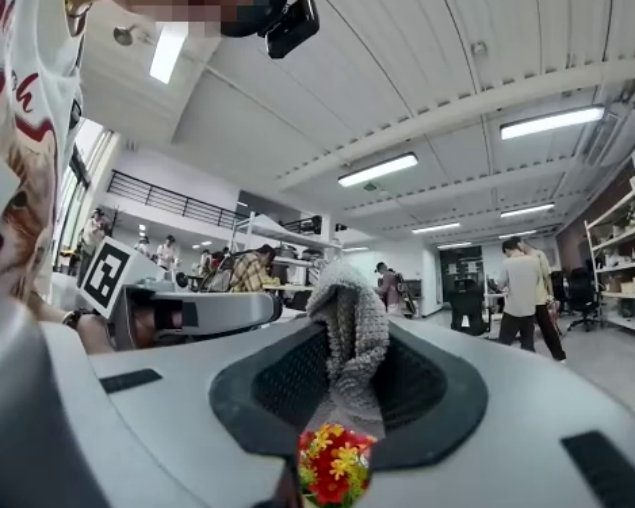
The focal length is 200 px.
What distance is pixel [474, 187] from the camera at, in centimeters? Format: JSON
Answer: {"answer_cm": 290.7}
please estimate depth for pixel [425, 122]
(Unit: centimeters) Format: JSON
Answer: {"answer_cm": 171.6}
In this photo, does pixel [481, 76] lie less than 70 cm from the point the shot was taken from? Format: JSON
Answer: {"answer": false}
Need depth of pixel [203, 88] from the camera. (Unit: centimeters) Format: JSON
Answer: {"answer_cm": 173.9}
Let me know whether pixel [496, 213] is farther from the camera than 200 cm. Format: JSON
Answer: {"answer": true}
